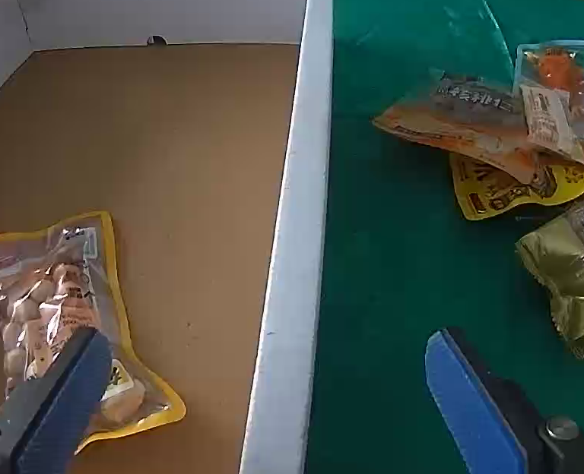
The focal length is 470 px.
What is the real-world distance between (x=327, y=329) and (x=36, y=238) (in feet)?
0.57

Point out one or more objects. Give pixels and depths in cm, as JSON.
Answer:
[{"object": "brown floor", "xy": [196, 172], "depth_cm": 29.9}]

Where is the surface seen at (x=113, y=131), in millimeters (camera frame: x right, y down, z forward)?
(-134, -79, 328)

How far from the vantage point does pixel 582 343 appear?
7.71 inches

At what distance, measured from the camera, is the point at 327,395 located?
0.691 ft

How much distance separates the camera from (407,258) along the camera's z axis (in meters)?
0.26

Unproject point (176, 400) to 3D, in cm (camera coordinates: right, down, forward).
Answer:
(-5.2, 7.6, 20.1)

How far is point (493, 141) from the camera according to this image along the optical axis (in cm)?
26.3

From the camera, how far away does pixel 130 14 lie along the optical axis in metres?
0.37

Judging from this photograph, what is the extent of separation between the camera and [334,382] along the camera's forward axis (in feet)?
0.70

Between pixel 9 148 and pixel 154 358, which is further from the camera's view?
pixel 9 148

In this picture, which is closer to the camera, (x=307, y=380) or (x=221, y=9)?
(x=307, y=380)

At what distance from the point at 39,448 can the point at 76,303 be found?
0.16 meters

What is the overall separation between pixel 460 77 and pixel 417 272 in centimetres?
17.9

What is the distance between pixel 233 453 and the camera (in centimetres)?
19.6

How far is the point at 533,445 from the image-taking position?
7.0cm

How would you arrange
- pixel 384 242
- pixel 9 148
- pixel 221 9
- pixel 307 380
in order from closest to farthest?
pixel 307 380
pixel 384 242
pixel 9 148
pixel 221 9

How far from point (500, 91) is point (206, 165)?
219 millimetres
